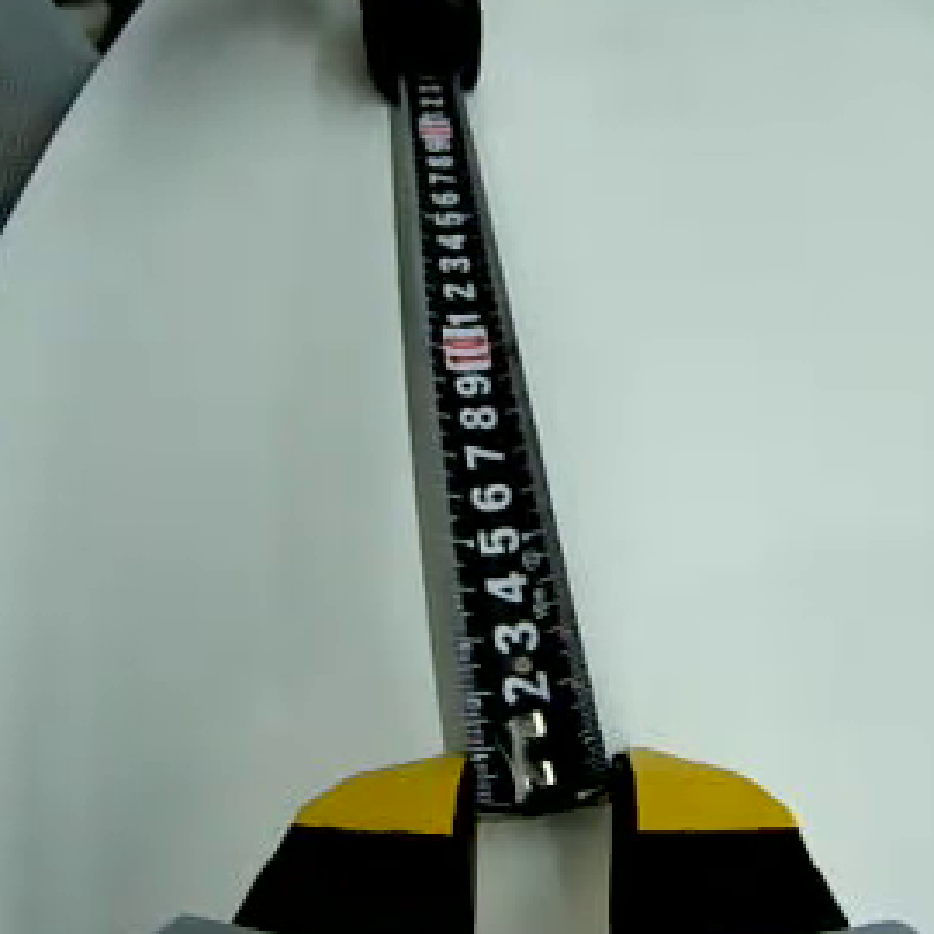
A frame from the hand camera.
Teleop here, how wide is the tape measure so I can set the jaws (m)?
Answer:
Roughly 0.027 m.
